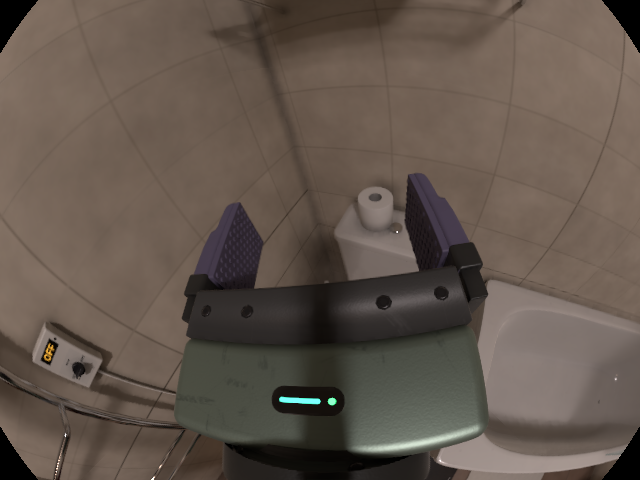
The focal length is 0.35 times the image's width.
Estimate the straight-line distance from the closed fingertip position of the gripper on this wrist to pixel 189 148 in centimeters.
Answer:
45.8

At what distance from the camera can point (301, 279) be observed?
3.379 feet

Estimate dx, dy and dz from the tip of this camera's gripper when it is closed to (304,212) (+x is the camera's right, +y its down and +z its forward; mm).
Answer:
(-67, -96, 781)

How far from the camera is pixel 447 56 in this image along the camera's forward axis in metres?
0.305

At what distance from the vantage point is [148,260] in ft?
1.293

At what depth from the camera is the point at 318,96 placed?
543 millimetres

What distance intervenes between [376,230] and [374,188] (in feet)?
0.427

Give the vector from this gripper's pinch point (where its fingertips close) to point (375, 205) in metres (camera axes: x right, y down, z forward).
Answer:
(0.154, -0.081, 0.484)

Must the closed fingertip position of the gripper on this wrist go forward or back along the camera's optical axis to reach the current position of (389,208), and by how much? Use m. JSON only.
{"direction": "forward", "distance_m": 0.484}

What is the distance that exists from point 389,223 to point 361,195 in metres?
0.122

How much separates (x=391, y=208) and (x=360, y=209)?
3.62 inches

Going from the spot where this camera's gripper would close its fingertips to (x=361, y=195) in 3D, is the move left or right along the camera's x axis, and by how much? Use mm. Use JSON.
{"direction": "right", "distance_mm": 121}

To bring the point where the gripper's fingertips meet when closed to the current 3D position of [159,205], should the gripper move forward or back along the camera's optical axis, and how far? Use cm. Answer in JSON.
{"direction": "forward", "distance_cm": 26.3}

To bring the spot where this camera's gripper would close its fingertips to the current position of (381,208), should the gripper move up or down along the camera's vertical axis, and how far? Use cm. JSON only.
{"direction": "up", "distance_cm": 7.1}

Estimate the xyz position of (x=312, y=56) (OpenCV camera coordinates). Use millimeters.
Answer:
(-20, -482, 447)

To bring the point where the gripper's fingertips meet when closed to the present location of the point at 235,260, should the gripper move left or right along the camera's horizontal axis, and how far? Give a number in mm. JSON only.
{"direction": "left", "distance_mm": 48}

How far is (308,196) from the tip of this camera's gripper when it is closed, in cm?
79.5

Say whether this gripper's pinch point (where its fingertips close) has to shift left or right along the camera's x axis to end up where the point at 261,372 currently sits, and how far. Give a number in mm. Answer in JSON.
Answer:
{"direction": "left", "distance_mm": 20}

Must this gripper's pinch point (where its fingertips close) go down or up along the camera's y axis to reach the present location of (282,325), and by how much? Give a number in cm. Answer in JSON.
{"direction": "down", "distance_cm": 4.2}

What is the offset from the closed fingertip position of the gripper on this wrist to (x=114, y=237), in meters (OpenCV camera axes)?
(-0.415, 0.012, 0.182)
